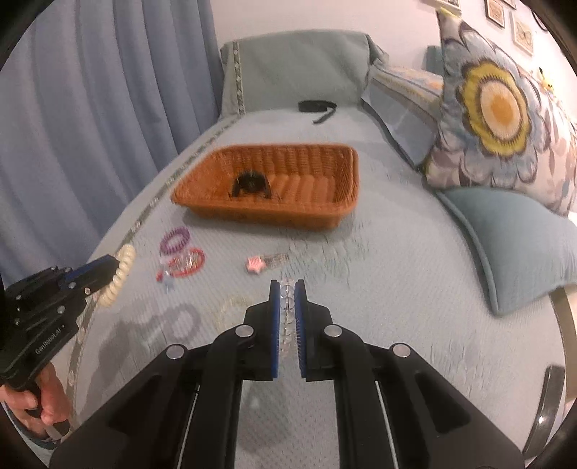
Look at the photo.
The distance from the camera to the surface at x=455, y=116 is 264 millimetres.
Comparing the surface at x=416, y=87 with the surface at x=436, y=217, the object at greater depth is the surface at x=416, y=87.
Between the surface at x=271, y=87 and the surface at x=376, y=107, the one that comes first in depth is the surface at x=376, y=107.
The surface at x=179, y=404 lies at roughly 48 millimetres from the camera.
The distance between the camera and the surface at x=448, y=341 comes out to 183 millimetres.
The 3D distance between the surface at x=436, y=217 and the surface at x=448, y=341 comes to 228 millimetres.
